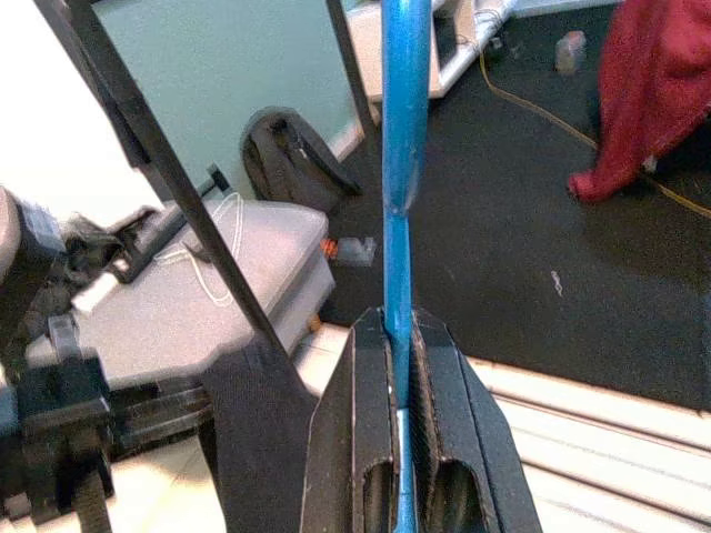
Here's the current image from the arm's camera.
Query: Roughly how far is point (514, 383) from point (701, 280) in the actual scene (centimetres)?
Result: 48.0 centimetres.
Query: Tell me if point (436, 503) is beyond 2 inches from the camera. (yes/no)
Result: Yes.
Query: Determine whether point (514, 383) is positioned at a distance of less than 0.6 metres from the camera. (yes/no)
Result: No.
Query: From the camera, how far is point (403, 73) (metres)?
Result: 0.071 metres.
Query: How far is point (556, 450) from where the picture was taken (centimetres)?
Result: 83.1 centimetres.
